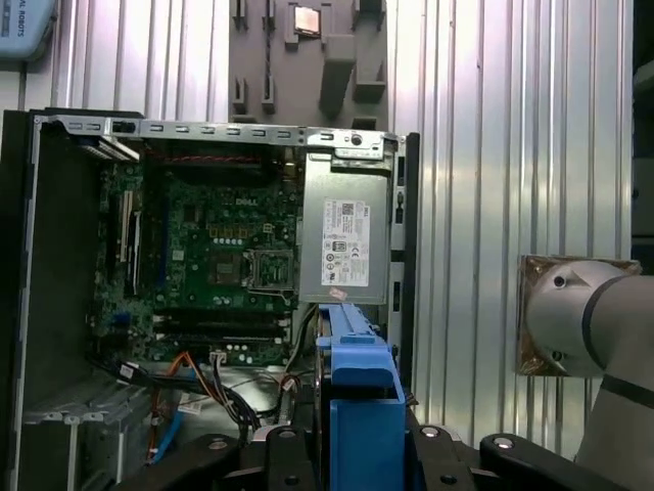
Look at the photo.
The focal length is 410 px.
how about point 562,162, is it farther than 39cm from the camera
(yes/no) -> yes
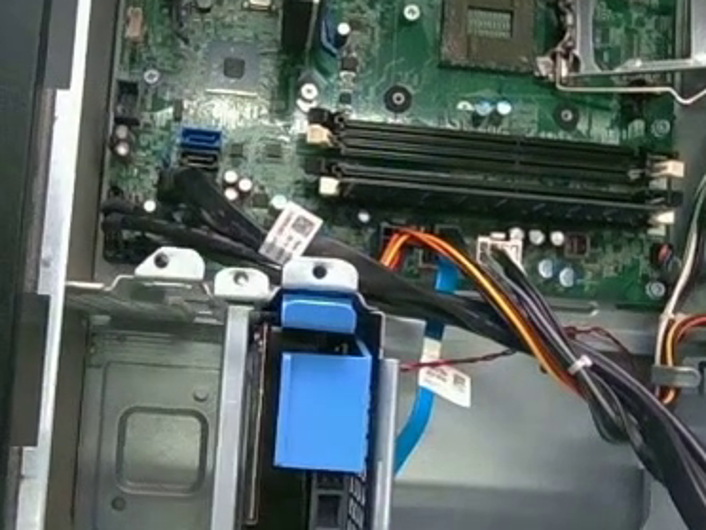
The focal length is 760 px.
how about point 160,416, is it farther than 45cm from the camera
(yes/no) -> no
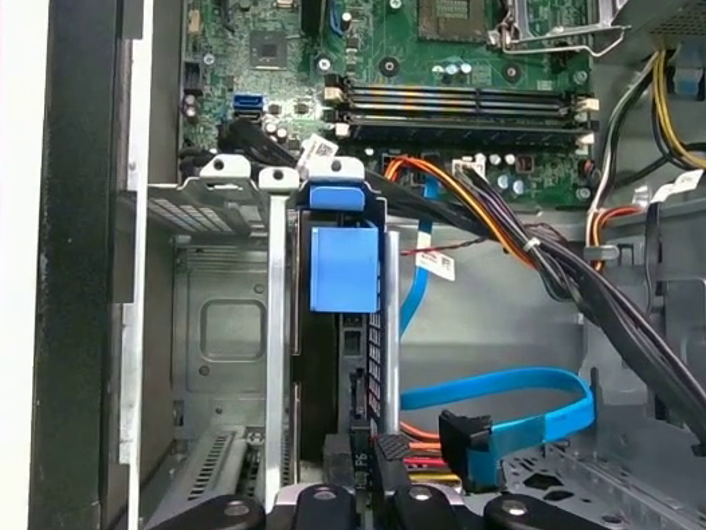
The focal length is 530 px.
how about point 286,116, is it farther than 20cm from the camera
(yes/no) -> yes
